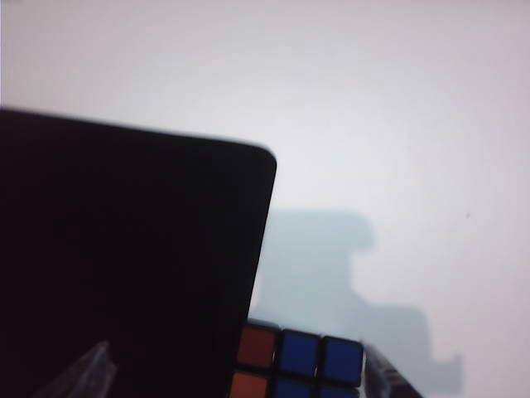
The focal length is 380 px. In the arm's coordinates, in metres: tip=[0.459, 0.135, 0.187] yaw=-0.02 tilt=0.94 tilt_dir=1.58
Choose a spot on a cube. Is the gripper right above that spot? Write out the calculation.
Cube: at (297, 361)
Going straight down, the gripper lands at: (259, 348)
Error right in the image ≈ 0.018 m
Error up in the image ≈ -0.005 m
Image right, in the arm's axes = (cos(yaw), sin(yaw)) = (cos(-0.02), sin(-0.02)) = (1.000, -0.020)
Image up, in the arm's axes = (-sin(yaw), cos(yaw)) = (0.020, 1.000)
Move = error right * image right + error up * image up = 0.018 * (1.000, -0.020) + (-0.005) * (0.020, 1.000) = (0.018, -0.005) m
New position = tip + move = (0.459, 0.135) + (0.018, -0.005) = (0.477, 0.130) m
Length of the move = sqrt(0.018^2 + (-0.005)^2) = 0.019 m
Lined up (within 0.02 m)? 0.019 < 0.02, so yes
